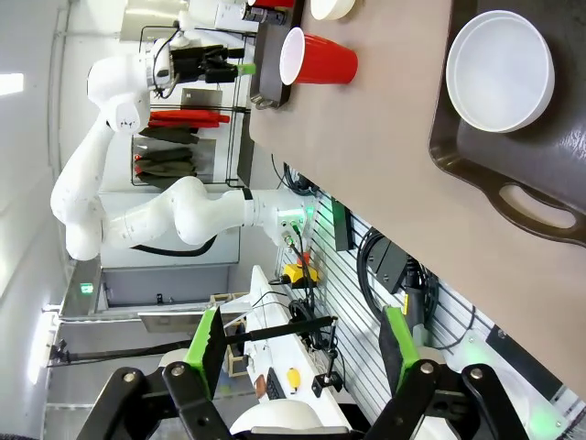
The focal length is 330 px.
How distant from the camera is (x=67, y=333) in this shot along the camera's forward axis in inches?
123.16

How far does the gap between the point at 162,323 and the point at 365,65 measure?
1001 mm

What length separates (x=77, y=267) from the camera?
4.056 metres

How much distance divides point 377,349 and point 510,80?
0.643m

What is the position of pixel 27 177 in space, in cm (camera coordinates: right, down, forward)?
(-305.4, -56.8, 284.8)

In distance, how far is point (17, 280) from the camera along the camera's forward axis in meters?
2.628

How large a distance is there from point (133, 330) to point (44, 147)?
2515 mm

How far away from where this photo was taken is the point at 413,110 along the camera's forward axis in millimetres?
397

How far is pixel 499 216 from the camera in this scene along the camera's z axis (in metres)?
0.292

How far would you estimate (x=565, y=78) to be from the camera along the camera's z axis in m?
0.201

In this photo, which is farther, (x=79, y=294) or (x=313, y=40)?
(x=79, y=294)

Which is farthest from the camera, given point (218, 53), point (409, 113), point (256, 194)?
point (256, 194)

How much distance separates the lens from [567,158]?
21.4cm

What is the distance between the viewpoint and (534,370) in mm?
351

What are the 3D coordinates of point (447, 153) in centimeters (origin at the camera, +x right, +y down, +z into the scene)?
(16.6, -8.2, 33.8)

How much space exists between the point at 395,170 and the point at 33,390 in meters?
3.648

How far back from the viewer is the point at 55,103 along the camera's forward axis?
311.8cm

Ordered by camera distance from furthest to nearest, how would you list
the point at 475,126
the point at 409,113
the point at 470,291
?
the point at 409,113 > the point at 470,291 > the point at 475,126

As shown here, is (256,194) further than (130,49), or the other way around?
(130,49)

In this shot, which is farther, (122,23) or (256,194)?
(122,23)

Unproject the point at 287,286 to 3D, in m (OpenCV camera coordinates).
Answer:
(-0.035, 0.192, 1.074)

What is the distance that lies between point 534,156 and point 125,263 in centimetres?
475.5

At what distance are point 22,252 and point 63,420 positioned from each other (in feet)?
6.042
